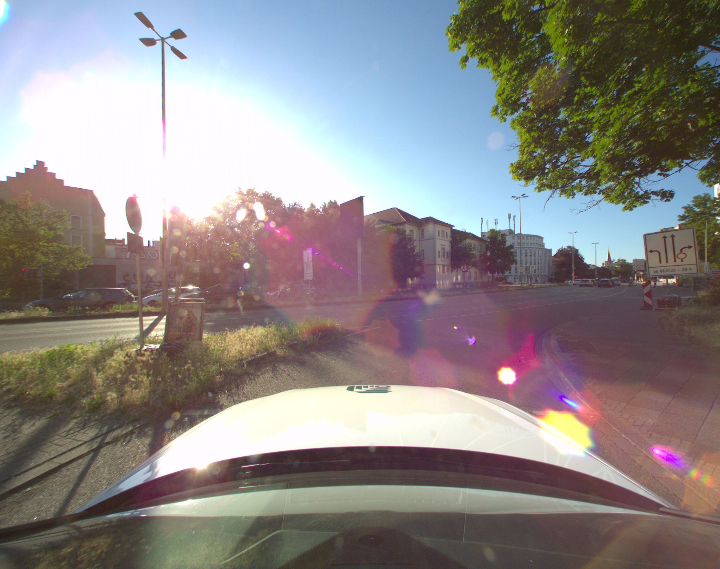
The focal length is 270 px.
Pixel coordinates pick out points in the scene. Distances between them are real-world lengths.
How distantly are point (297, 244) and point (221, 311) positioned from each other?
22.8m

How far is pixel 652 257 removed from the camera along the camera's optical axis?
1247 cm

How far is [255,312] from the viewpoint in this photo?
1372 cm

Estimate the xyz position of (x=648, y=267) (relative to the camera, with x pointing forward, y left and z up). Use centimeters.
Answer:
(1257, -1324, 68)

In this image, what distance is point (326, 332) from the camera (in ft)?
24.8

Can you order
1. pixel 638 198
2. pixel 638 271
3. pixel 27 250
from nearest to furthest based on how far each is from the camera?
pixel 638 198 → pixel 638 271 → pixel 27 250

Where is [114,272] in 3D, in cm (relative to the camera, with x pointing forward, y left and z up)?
(3263, 3029, 130)

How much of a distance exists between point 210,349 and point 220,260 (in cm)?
2848

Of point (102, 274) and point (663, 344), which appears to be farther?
point (102, 274)

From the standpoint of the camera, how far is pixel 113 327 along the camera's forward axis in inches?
379

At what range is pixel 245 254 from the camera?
57968 millimetres

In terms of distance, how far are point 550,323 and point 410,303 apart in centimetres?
895

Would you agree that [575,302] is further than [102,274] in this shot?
No

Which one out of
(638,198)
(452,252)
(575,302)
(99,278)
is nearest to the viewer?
(638,198)

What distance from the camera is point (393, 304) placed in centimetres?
1725

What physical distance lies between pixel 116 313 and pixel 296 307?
819 centimetres

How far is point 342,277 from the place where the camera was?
38.7 metres

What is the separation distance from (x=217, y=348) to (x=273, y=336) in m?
1.67

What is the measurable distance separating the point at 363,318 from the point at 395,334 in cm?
335

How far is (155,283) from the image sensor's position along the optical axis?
3522 cm

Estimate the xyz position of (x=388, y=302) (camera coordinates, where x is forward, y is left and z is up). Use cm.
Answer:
(1831, -160, -134)

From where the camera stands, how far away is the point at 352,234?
1948 centimetres

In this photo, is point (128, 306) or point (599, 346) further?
point (128, 306)
